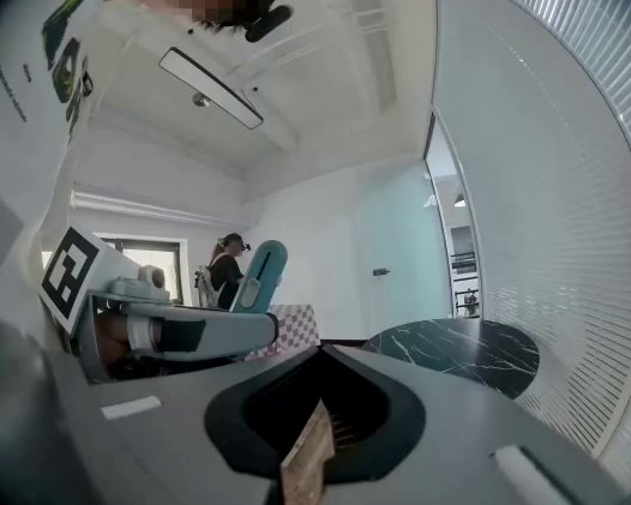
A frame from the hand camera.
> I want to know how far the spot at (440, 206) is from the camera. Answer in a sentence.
From the lens, the spot at (440, 206) is about 1.89 m away.
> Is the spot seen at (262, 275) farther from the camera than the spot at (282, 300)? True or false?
false
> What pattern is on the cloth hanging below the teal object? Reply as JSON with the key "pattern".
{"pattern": "checkered"}
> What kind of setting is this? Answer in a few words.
A white-walled indoor room
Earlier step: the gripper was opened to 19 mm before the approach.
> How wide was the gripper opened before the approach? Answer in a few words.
19 mm
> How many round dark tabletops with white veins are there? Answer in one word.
One
